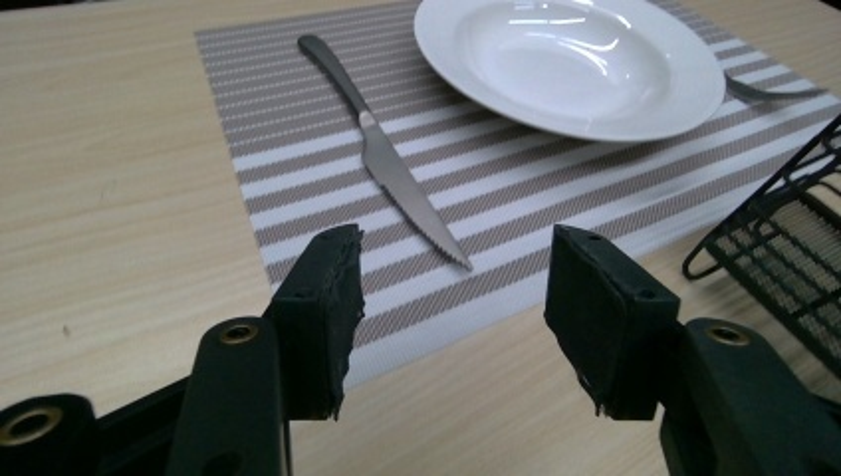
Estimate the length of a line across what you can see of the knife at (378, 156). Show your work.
True size ≈ 2.1 cm
Edges: (365, 165), (394, 147)
Size in pixels = √((394 - 365)² + (165 - 147)²) = 34 px
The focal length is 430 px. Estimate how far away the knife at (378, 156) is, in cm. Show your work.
Depth = focal length × true size / size in pixels = 430 × 2.1 / 34 = 26.6 cm
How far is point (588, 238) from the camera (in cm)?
9.3
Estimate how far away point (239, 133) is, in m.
0.262
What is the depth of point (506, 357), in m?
0.192
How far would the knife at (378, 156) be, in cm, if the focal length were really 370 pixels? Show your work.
Depth = focal length × true size / size in pixels = 370 × 2.1 / 34 = 22.9 cm
